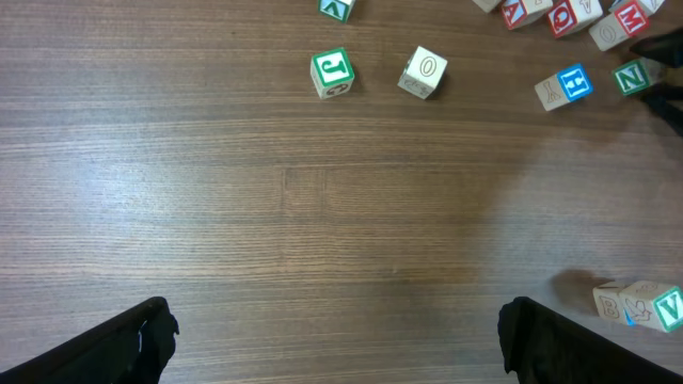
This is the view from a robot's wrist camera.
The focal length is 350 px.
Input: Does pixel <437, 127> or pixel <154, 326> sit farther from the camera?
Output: Pixel <437, 127>.
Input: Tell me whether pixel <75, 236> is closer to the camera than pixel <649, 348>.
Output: Yes.
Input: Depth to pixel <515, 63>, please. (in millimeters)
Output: 351 mm.
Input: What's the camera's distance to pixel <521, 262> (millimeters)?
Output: 332 mm.
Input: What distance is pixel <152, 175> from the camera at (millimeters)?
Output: 300 mm.
